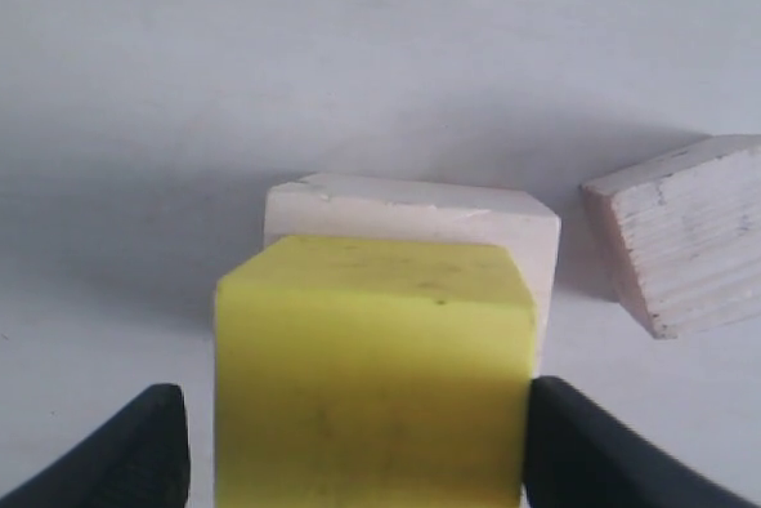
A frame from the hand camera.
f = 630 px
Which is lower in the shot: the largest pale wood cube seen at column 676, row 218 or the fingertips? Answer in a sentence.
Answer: In the shot, the fingertips appear lower than the largest pale wood cube seen at column 676, row 218.
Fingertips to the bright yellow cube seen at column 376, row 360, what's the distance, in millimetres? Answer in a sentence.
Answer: Distance from the claw tips to the bright yellow cube seen at column 376, row 360 is estimated at 14 mm.
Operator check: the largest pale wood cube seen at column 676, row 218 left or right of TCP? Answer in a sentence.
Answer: Relative to my fingers, the largest pale wood cube seen at column 676, row 218 is on my right.
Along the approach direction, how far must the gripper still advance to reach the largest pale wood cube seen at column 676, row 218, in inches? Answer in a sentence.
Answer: To be level with the largest pale wood cube seen at column 676, row 218, the gripper must still advance 3.1 in.
